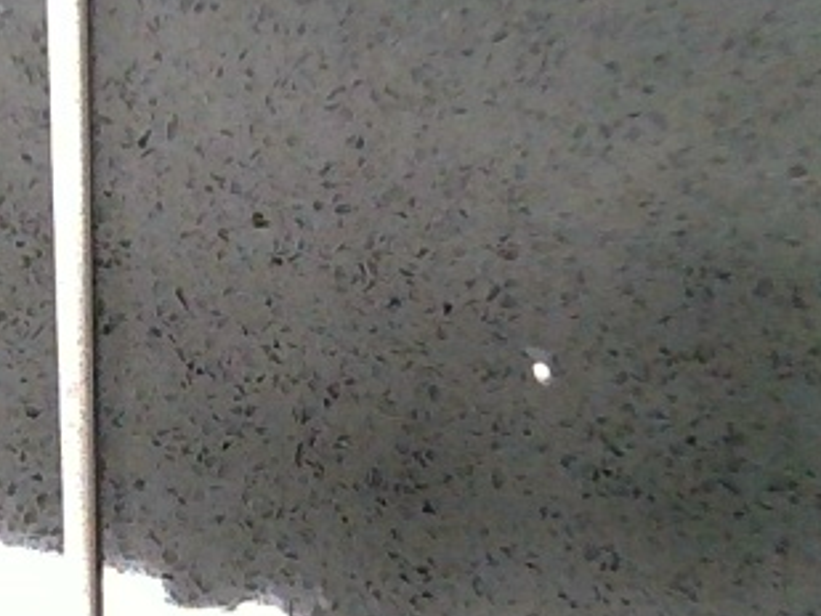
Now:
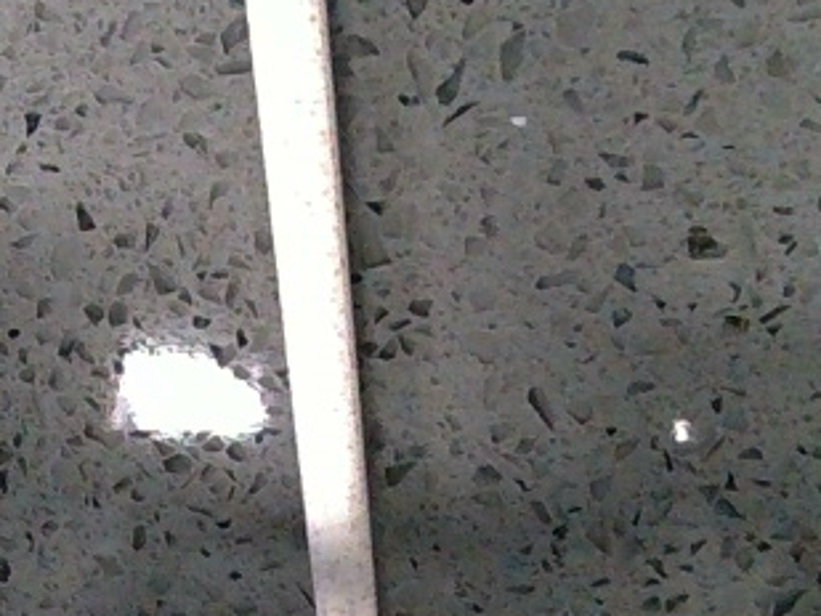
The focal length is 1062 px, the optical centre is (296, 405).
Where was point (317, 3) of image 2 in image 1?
[81, 97]
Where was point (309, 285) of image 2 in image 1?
[67, 224]
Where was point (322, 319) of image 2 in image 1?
[73, 241]
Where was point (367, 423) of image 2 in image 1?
[94, 300]
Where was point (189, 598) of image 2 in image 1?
out of view
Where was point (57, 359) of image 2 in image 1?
out of view
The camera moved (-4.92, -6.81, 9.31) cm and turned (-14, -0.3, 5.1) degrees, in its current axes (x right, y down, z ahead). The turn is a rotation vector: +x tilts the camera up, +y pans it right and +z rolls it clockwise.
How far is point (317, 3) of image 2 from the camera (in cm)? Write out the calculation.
Match in image 1: (81, 97)
Lens distortion: small
Corrected for the turn = (81, 97) rotated by (14, 0.3, -5.1) degrees = (22, -188)
Parallax in x = 22 - 317 = -295 px
Pixels from centre = 22 - 296 = -274 px
Depth = (focal length * move right - pixels from centre * move ahead) / parallax = (1062 * (-4.92) - (-274) * 9.31) / (-295) = (-5225.04 - (-2550.94)) / (-295) = -2674.1 / (-295) = 9.1 cm
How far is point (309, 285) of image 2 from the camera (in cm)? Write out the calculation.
Match in image 1: (67, 224)
Lens distortion: small
Corrected for the turn = (67, 224) rotated by (14, 0.3, -5.1) degrees = (28, -36)
Parallax in y = -36 - 285 = -321 px
Pixels from centre = -36 - 405 = -441 px
Depth = (focal length * move down - pixels from centre * move ahead) / parallax = (1062 * (-6.81) - (-441) * 9.31) / (-321) = (-7232.22 - (-4105.71)) / (-321) = -3126.51 / (-321) = 9.7 cm
